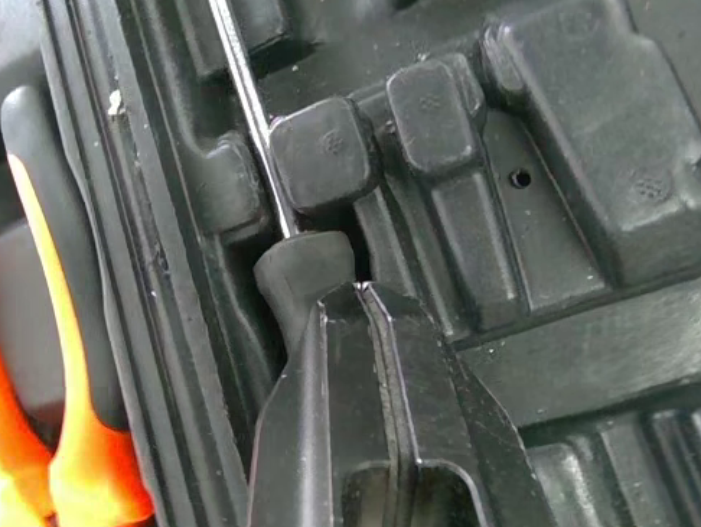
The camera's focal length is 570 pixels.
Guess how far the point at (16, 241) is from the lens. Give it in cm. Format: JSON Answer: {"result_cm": 12.4}
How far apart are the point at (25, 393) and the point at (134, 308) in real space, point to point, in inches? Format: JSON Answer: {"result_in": 1.5}
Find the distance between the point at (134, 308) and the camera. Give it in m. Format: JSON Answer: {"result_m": 0.102}
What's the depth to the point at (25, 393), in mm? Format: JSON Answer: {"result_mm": 116}
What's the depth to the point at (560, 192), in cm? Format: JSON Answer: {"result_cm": 9.9}
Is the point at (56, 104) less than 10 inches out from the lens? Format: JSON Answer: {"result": true}
